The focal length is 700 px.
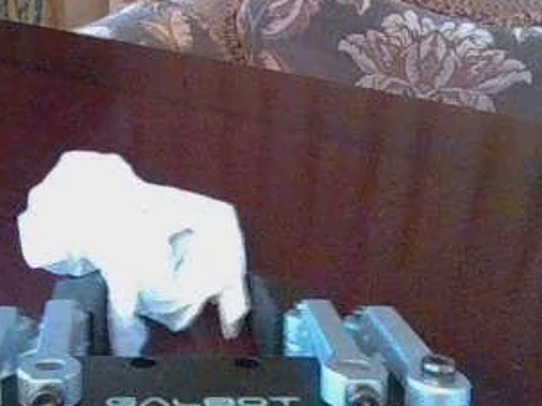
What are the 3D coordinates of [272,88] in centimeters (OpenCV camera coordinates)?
(0.0, -6.4, 39.2)

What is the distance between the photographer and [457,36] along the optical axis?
129.1cm

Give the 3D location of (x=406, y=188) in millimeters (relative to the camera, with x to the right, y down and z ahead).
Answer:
(54, -7, 299)

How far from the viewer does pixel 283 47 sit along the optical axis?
4.382 ft

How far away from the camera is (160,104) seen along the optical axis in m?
0.36

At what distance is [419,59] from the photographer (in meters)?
1.29

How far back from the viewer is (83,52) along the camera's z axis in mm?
434

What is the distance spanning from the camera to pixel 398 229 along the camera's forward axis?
0.894ft

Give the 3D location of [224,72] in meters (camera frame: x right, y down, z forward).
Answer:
(-0.027, -0.077, 0.410)

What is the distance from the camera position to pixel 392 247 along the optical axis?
263 mm

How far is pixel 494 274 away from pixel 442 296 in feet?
0.08

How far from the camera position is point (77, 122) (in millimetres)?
340

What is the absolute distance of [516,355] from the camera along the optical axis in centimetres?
22.5
